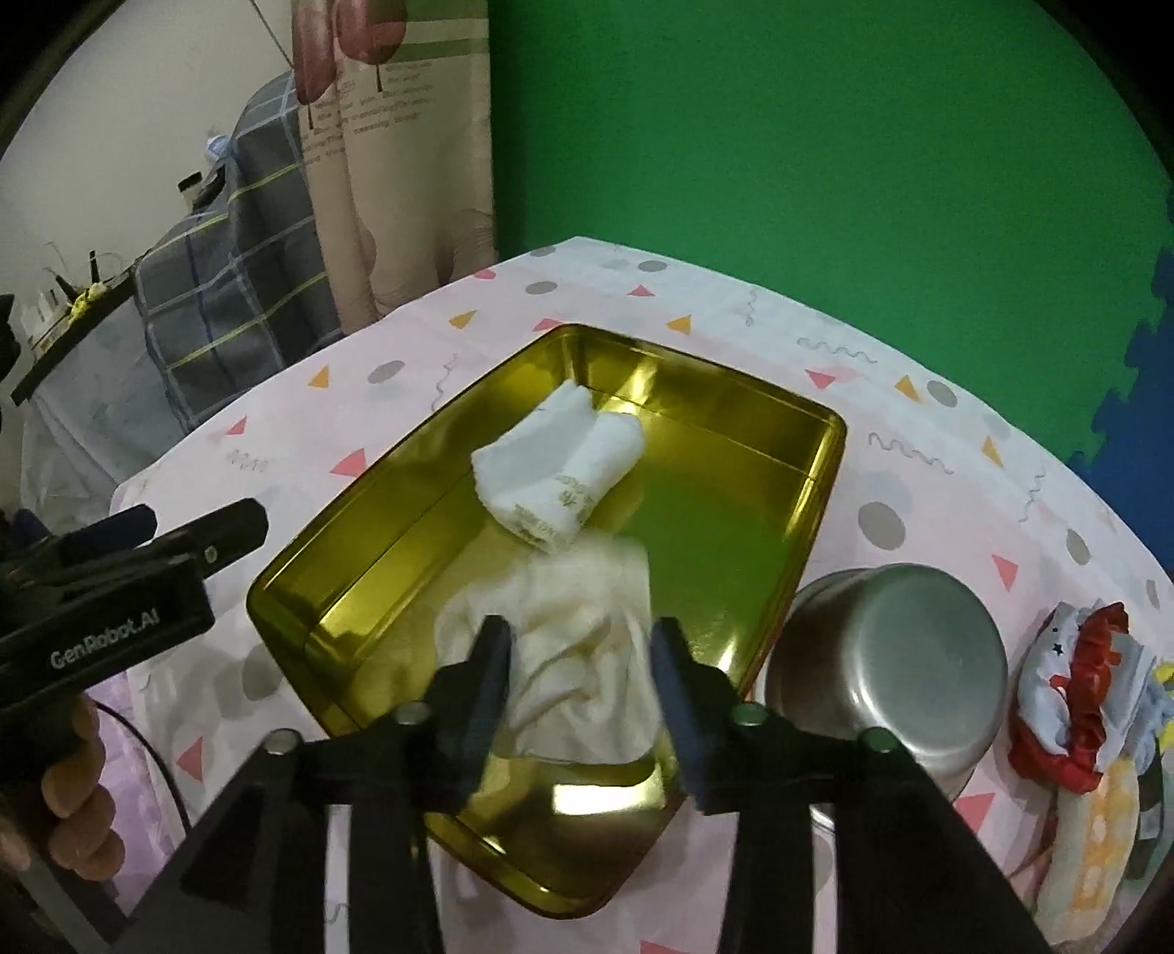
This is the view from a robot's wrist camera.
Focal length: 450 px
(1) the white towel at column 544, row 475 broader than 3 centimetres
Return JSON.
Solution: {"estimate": true}
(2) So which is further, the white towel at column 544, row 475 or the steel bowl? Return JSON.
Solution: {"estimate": "white towel"}
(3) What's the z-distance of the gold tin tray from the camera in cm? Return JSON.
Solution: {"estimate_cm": 22.4}
